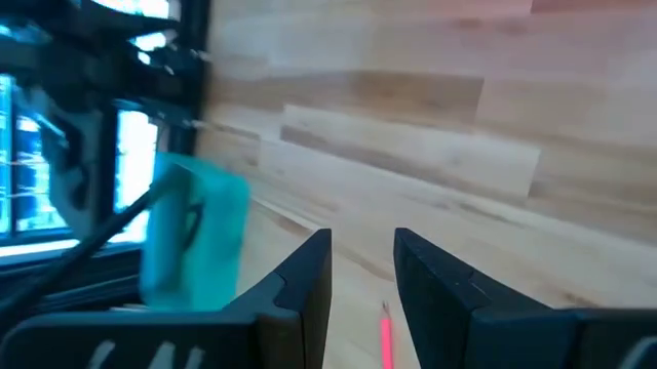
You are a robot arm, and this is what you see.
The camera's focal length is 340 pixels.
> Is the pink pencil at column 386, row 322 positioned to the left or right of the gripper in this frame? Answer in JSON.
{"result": "right"}
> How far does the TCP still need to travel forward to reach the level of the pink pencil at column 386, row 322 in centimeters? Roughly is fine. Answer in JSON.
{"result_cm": 15}
